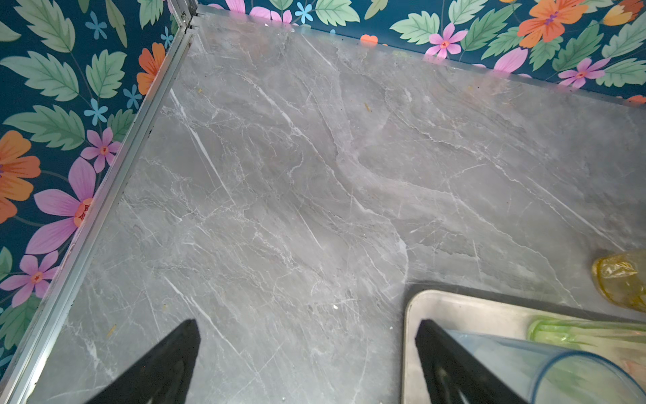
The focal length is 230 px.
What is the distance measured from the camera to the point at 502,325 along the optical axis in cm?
27.6

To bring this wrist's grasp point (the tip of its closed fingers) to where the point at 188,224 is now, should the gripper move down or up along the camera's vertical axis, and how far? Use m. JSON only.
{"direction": "up", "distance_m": 0.027}

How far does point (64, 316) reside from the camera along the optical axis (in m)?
0.256

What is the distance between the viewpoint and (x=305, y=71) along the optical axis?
1.230 ft

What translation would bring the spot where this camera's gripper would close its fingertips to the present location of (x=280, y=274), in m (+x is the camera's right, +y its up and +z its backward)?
(-0.036, -0.031, -0.187)

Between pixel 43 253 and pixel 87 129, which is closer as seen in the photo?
pixel 43 253

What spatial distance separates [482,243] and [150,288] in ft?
1.403

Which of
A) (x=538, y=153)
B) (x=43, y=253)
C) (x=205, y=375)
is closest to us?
(x=205, y=375)

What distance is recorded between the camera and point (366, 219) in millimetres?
308

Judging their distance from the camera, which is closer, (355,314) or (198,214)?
(355,314)

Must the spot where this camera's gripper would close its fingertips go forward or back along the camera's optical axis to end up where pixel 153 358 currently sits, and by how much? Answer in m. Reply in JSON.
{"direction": "back", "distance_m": 0.022}

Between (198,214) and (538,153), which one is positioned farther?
(538,153)

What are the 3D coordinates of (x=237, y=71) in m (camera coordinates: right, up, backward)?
(-0.117, 0.200, -0.366)

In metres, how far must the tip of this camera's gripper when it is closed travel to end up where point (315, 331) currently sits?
0.193

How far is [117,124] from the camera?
1.185 feet

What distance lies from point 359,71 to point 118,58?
0.375 meters

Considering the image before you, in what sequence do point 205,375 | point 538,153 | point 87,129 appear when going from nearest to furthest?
point 205,375
point 87,129
point 538,153

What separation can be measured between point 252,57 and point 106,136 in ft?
0.836

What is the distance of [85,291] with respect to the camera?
263 mm

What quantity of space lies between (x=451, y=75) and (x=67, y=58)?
1.827ft

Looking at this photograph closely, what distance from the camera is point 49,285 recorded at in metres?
0.304

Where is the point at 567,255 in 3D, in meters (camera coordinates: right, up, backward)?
(0.353, -0.064, -0.309)

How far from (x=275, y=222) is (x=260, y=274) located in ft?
0.211

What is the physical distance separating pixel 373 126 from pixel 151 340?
15.34 inches

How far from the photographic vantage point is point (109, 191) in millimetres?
317

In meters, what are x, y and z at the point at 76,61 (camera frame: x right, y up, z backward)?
(-0.298, 0.171, -0.288)

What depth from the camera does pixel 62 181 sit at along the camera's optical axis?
0.299m
